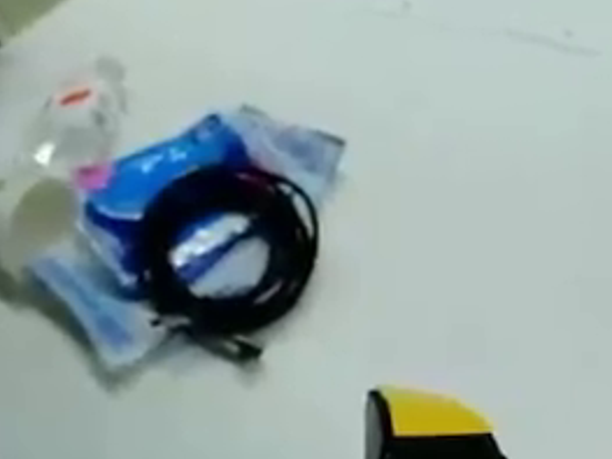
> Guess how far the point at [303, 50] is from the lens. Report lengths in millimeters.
466
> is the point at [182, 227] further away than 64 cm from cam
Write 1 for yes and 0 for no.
0
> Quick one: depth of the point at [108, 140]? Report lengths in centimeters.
37.7
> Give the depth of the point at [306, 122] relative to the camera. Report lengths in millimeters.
392
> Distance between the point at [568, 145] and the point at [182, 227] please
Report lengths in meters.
0.308
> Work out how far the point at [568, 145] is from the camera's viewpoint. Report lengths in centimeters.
36.0
